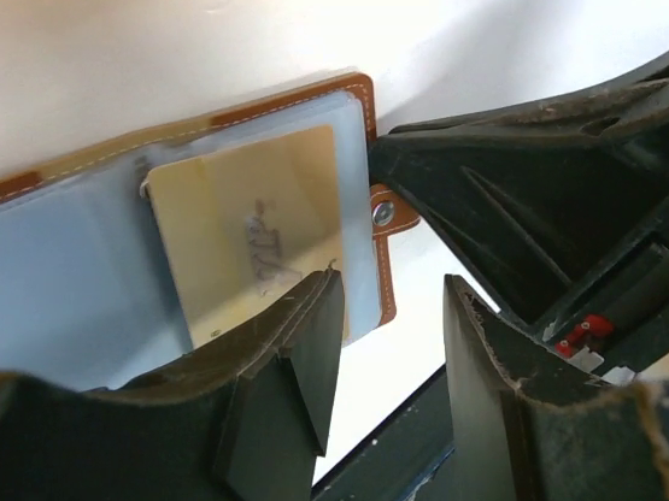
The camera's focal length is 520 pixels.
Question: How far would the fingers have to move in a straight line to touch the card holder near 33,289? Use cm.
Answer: 8.9 centimetres.

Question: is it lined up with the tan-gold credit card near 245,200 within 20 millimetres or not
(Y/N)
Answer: N.

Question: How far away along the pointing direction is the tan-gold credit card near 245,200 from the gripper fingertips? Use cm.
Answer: 1.9 centimetres.

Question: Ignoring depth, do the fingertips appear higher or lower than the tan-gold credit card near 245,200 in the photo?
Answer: Lower.

